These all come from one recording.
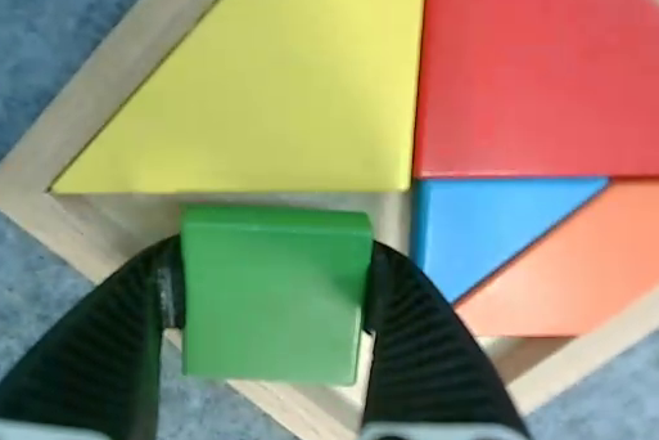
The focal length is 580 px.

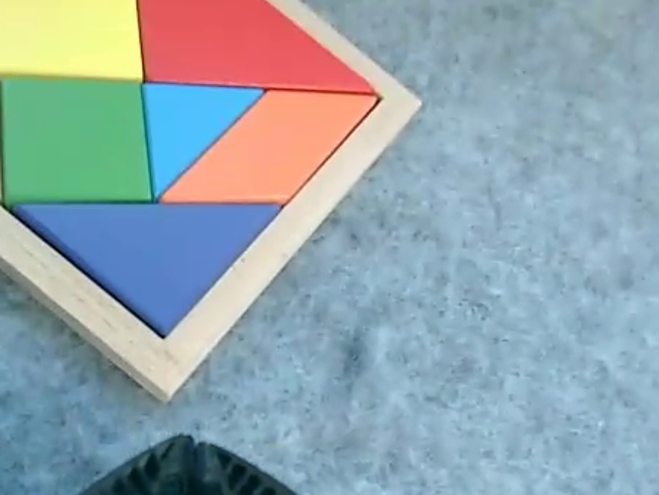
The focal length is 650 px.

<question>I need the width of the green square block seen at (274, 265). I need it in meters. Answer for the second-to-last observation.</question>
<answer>0.034</answer>
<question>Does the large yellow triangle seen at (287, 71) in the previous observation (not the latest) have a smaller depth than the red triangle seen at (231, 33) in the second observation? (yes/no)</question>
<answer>yes</answer>
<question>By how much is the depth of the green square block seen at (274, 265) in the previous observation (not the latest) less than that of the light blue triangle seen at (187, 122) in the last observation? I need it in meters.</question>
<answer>0.064</answer>
